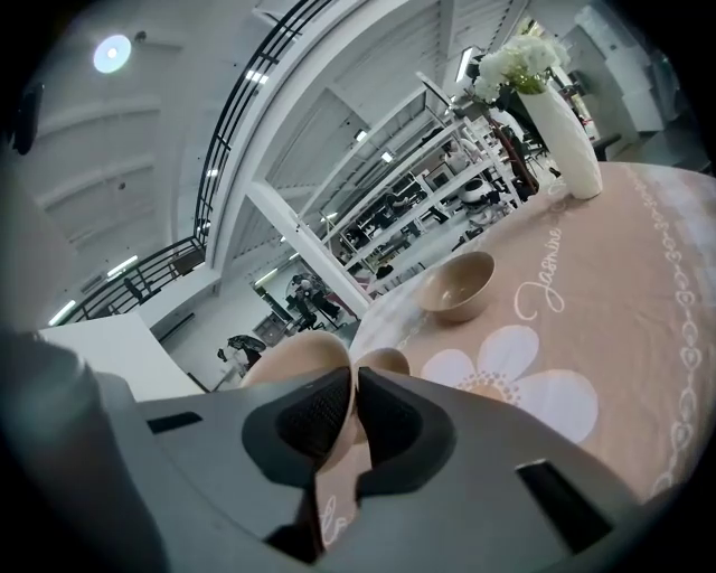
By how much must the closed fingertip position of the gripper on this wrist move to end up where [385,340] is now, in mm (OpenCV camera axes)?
(63, 54, 199)

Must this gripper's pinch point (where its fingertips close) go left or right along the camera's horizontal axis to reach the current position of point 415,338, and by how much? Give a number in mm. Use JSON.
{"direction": "right", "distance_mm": 101}

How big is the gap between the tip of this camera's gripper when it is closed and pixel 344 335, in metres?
2.643

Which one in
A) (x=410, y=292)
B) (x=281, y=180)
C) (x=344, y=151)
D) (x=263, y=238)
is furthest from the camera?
(x=263, y=238)

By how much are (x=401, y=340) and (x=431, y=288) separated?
0.331 feet

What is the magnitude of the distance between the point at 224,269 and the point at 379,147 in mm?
3708

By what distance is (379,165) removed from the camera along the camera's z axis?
15.918ft

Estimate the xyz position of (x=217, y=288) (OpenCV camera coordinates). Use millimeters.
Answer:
(-3698, 119, 3790)

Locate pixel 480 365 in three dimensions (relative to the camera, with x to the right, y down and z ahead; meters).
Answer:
(0.128, 0.084, 0.140)

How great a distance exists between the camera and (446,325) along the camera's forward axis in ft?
0.737

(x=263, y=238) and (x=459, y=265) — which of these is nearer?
(x=459, y=265)

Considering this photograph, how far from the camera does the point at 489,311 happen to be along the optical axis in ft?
0.596

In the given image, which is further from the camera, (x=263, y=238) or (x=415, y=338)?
(x=263, y=238)

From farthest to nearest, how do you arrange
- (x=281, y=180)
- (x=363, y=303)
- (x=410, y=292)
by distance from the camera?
(x=281, y=180) → (x=363, y=303) → (x=410, y=292)

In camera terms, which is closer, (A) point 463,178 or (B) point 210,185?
(A) point 463,178

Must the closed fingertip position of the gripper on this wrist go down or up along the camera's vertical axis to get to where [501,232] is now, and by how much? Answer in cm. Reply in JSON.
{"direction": "up", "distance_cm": 16.0}

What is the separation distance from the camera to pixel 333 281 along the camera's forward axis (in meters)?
2.111

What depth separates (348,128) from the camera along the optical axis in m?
2.469

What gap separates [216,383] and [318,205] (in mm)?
4623

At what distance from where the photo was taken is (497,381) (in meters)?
0.115

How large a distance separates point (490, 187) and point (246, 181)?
8.903 ft

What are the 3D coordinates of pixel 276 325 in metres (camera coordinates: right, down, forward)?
(-2.485, 1.306, 4.967)

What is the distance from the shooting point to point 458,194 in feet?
4.807

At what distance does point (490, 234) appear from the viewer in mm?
306

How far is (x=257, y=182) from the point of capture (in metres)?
1.806

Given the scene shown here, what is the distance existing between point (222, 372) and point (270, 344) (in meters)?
1.561

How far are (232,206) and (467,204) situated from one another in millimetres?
3004
